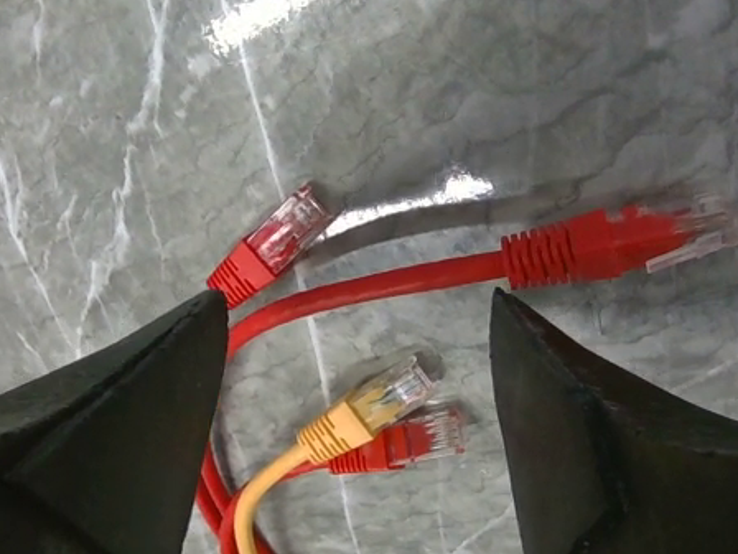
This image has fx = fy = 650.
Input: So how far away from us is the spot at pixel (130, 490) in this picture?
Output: 9.7 cm
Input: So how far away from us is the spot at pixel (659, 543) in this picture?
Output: 6.2 cm
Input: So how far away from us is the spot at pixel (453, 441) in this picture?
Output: 18.1 cm
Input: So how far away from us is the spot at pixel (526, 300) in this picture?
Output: 15.3 cm
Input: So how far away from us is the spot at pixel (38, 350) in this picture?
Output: 24.9 cm
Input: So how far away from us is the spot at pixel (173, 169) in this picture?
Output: 17.2 cm
